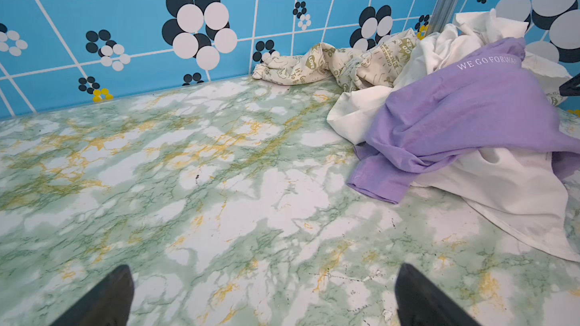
I want a half-size crop that excludes the part of the white cloth at <505, 182>. Which half do I discard, right or left?
A: right B: left

A

After turning this image 90 degrees to the left, is the lavender cloth at <476, 105> in the top or bottom half?
A: top B: bottom

A

Suppose a toy car drives from the lavender cloth at <476, 105> straight to the photo's left side. Does it have to cross the middle of the photo?
A: no B: yes

B

